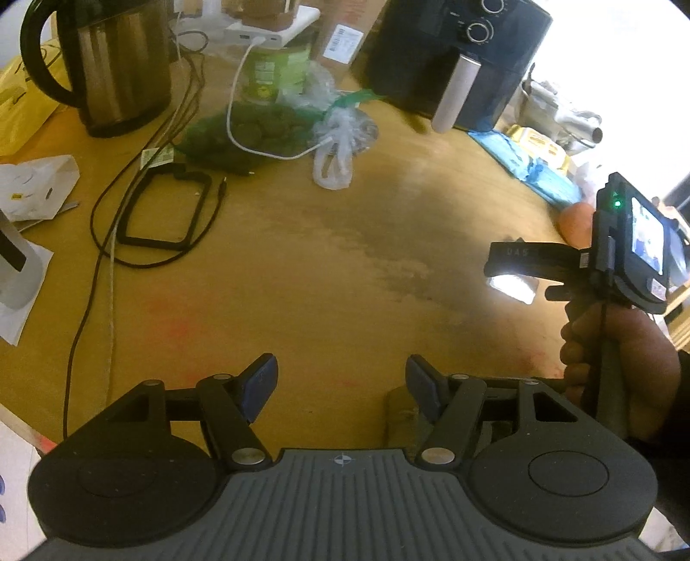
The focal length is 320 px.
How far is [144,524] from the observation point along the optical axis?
0.035m

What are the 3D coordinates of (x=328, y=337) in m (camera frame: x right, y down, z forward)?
(-0.013, 0.043, 0.281)

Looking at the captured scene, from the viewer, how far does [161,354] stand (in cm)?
24.0

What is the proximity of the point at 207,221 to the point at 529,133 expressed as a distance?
588mm

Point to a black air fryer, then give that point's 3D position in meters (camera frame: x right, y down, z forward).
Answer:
[453,55], at (0.162, -0.339, 0.357)

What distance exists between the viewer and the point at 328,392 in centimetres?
26.0

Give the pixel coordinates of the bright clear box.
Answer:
(510, 287)

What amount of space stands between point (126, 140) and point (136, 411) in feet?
1.383

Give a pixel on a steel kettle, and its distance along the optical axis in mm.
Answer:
[116,64], 258 mm

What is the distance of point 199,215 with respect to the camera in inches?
11.99

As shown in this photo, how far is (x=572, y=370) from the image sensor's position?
0.181 m

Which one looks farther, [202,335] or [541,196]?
[541,196]

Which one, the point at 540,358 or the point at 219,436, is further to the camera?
the point at 540,358

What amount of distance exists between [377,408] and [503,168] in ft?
1.481

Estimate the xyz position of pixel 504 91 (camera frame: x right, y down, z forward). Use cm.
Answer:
(26.9, -32.7, 40.8)

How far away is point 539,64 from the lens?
20.34 inches

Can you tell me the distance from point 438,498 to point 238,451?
0.043 metres

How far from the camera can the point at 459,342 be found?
1.011 feet

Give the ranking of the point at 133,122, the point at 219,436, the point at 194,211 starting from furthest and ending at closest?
1. the point at 133,122
2. the point at 194,211
3. the point at 219,436

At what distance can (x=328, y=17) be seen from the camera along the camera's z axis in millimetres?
338
